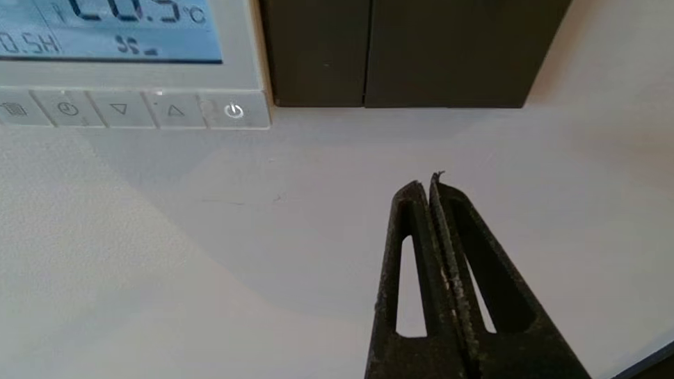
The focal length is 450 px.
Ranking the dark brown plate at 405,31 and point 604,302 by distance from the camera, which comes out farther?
point 604,302

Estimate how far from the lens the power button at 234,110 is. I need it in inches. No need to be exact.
6 inches

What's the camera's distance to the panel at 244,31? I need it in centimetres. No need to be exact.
12 centimetres

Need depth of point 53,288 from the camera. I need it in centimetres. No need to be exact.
26 centimetres

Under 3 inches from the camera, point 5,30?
no

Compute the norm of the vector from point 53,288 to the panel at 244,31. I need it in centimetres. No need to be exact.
22 centimetres

